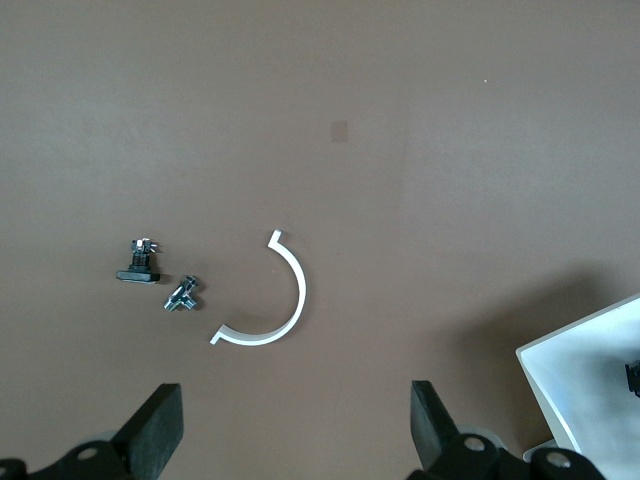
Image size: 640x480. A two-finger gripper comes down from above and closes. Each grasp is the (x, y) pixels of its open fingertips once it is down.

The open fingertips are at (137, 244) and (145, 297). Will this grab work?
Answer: No

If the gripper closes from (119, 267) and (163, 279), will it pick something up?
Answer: Yes

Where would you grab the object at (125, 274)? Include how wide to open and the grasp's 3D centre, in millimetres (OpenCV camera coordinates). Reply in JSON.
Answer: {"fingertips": [[115, 267], [167, 275]], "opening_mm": 79, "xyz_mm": [-268, 40, 570]}

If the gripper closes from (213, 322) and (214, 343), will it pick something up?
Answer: No

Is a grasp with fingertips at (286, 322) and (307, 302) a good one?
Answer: No

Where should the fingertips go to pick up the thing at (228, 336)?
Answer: [[285, 311], [302, 322]]

